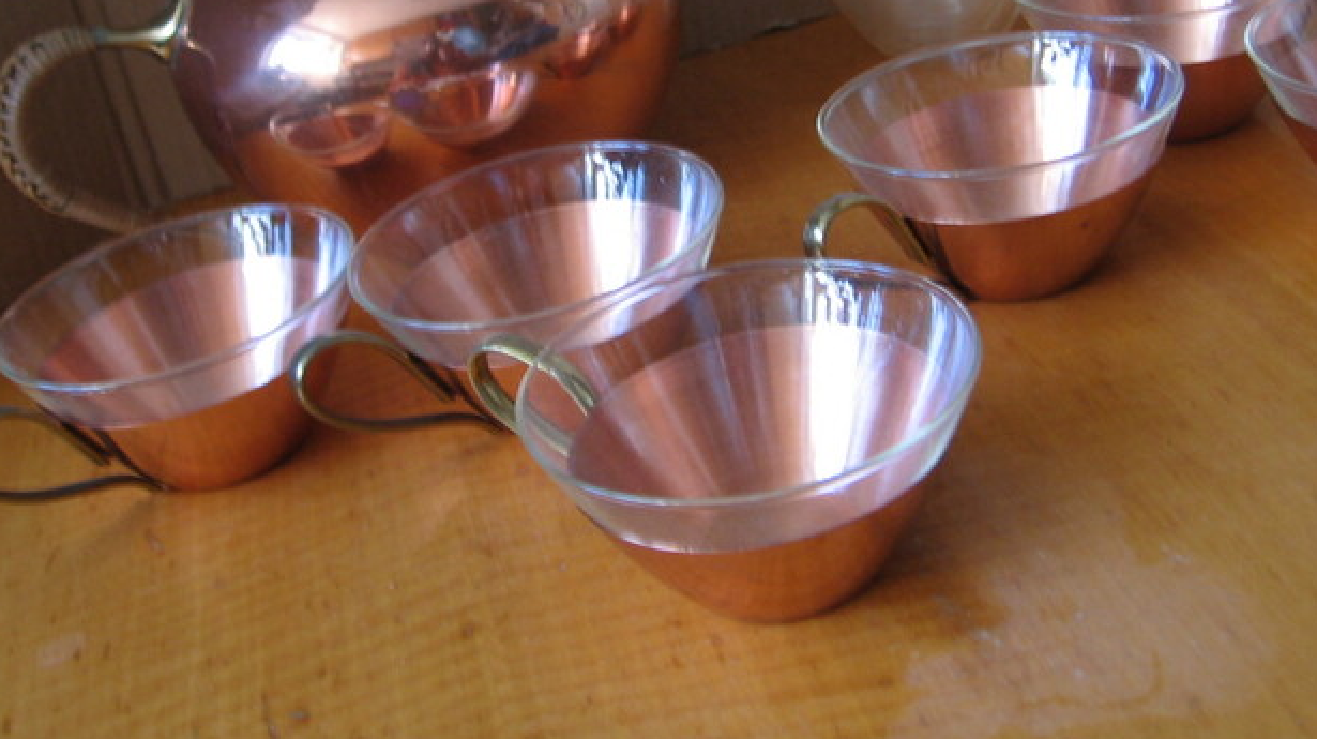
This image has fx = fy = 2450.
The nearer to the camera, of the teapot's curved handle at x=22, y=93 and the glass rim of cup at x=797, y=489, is the glass rim of cup.
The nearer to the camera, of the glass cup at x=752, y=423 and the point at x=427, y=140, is the glass cup at x=752, y=423.
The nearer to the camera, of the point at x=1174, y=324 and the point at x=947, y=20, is the point at x=1174, y=324.
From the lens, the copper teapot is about 28.5 inches away.
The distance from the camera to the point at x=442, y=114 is 29.0 inches.
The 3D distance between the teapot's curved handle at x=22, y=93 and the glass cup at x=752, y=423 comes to 10.0 inches.
